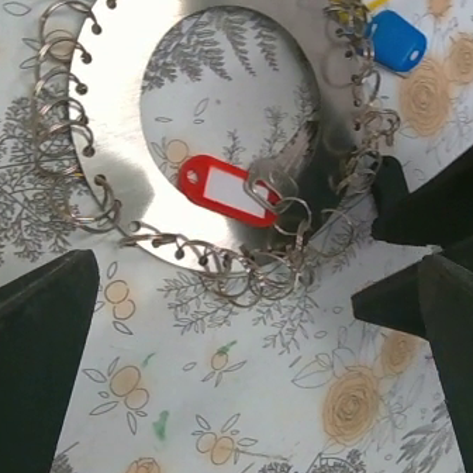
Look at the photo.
### If this picture were rotated 180 degrees, would the red-tagged key at pixel (224, 189) end up to the right or left of the blue tag at pixel (396, 41)?
right

### To crop this photo so the red-tagged key at pixel (224, 189) is cut out but the blue tag at pixel (396, 41) stays in, which side should be trimmed: right or left?
left

